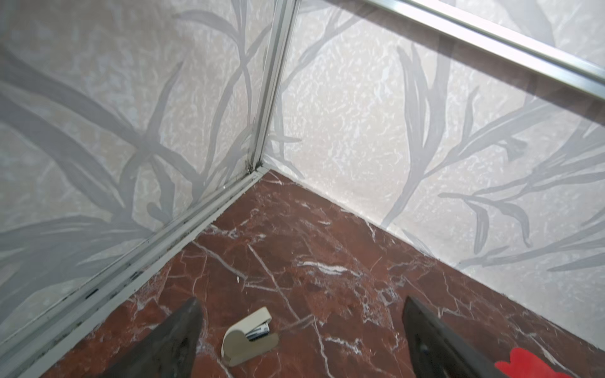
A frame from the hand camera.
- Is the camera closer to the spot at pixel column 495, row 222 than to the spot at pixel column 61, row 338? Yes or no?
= No
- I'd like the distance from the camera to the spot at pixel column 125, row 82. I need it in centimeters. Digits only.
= 23.8
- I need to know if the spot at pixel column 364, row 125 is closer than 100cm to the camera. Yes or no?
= Yes
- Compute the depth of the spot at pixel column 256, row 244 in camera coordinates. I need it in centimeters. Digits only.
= 37.6
